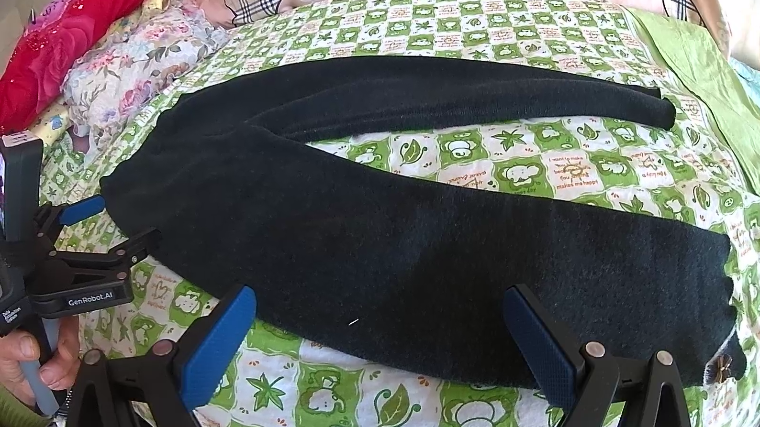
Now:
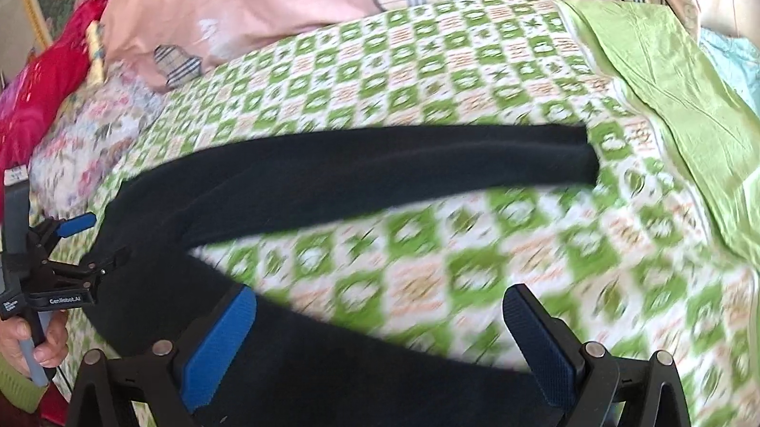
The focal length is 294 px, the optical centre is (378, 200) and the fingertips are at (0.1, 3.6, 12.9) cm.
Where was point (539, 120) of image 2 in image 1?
[622, 82]
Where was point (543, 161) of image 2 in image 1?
[642, 101]
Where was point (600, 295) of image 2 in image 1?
[693, 191]
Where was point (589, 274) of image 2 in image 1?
[683, 179]
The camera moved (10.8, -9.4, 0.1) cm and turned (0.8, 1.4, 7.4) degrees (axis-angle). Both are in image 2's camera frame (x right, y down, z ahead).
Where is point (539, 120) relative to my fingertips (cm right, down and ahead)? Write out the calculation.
Match in image 1: (622, 82)
Lens distortion: too large to triangulate
Estimated depth ≈ 24.9 cm
Right of the camera ≈ 15.7 cm
Down from the camera ≈ -7.8 cm
Offset = (right, down, depth) - fingertips = (15.7, -7.8, 24.9) - (0.1, 3.6, 12.9) = (15.6, -11.4, 12.0) cm
Between the fingers? no
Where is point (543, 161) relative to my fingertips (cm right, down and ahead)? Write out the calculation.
Match in image 1: (642, 101)
Lens distortion: too large to triangulate
Estimated depth ≈ 19.4 cm
Right of the camera ≈ 12.4 cm
Down from the camera ≈ -2.9 cm
Offset = (right, down, depth) - fingertips = (12.4, -2.9, 19.4) - (0.1, 3.6, 12.9) = (12.3, -6.5, 6.5) cm
Between the fingers? no
